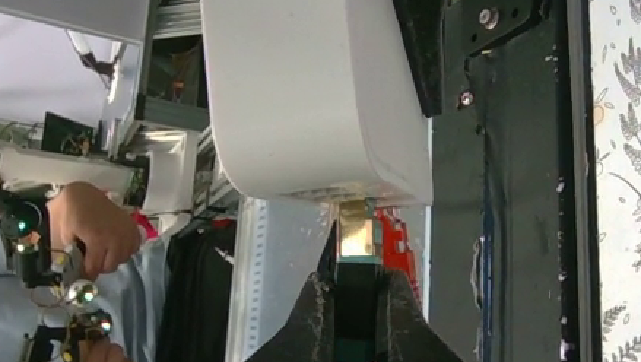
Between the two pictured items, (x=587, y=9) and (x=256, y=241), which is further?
(x=256, y=241)

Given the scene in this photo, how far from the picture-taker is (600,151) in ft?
1.06

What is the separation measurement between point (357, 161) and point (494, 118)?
0.33m

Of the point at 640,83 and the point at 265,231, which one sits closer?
the point at 640,83

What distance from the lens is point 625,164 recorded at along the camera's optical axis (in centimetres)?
30.6

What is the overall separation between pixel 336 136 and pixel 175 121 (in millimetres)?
2167

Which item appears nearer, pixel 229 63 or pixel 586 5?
pixel 229 63

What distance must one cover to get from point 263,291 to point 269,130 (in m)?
0.66

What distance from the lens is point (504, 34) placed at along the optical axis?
0.40m

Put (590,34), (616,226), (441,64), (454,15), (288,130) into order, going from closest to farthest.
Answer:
(288,130), (441,64), (616,226), (590,34), (454,15)

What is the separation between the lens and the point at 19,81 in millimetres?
3052

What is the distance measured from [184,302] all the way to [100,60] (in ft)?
7.04

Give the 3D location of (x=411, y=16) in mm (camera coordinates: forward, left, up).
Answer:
(147, -21, 38)

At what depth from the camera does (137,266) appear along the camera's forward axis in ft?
3.92

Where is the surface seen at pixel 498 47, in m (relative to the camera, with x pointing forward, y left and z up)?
(0.410, -0.117, 0.087)

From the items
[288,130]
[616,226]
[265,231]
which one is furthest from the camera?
[265,231]

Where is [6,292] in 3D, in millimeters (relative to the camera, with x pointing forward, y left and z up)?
(1127, 547, -196)

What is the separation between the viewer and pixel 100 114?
314.8 cm

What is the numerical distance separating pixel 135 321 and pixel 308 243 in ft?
2.06

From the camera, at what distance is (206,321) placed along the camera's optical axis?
1.13 meters

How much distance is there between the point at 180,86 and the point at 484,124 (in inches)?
101.32

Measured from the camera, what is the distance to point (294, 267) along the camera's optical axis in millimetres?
668

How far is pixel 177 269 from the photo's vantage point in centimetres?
120.0
